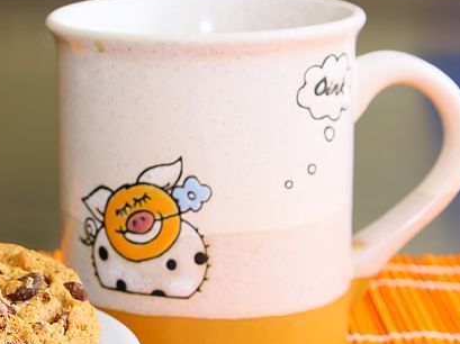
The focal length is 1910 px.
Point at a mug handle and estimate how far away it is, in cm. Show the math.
Pixel: (442, 169)
Endpoints: (370, 277), (424, 61)
Apparent size = √((424 - 370)² + (277 - 61)²) = 223 px
Real size ≈ 6.1 cm
Depth = focal length · real size / apparent size = 1910 · 6.1 / 223 = 52.2 cm
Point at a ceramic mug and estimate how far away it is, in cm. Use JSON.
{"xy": [232, 177], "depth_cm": 48.9}
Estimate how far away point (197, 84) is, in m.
0.482
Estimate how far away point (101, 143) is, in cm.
49.7
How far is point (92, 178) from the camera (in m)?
0.503
